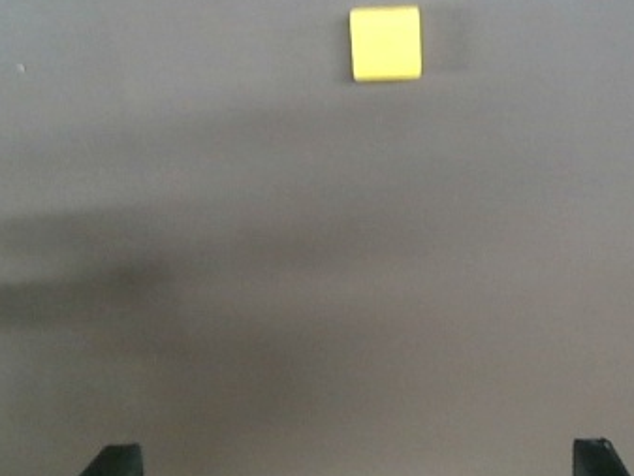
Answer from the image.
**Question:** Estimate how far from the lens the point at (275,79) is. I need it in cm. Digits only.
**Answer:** 58.4

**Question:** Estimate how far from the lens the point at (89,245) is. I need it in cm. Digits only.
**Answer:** 65.9

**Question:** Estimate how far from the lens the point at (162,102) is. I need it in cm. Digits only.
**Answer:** 60.5

